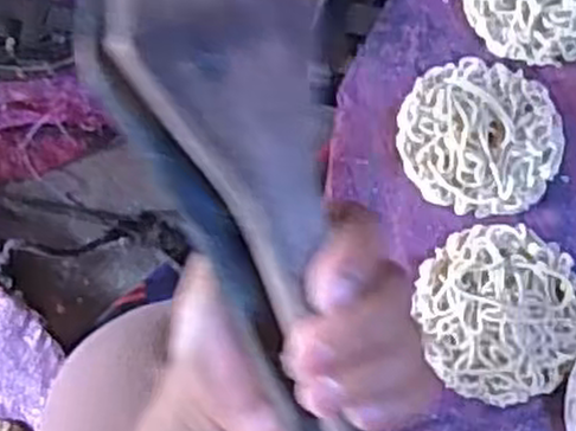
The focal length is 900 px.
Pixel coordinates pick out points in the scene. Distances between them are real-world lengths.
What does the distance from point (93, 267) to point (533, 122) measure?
34.9 cm

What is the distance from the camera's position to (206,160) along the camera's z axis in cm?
27.9

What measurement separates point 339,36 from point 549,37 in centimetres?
9.9

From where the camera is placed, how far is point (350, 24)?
43.9cm

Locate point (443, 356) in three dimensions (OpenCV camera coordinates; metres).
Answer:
(0.068, 0.061, 0.385)

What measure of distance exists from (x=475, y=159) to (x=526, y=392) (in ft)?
0.35

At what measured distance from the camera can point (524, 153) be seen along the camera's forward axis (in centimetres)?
40.5

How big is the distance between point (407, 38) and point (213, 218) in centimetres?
18.0

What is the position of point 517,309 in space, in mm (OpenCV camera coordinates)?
(99, 41, 383)

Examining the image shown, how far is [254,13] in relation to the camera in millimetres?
277

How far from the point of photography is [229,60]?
27.6cm

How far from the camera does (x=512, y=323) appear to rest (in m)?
0.38

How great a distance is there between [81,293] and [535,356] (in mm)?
360

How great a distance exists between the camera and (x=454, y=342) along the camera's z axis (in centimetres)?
38.6

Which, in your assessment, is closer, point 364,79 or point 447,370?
point 447,370

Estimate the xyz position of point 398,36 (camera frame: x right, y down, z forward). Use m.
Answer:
(0.053, -0.085, 0.431)

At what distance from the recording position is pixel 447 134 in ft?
1.34

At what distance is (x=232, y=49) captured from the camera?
27.6cm

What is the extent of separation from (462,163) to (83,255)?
0.32 meters
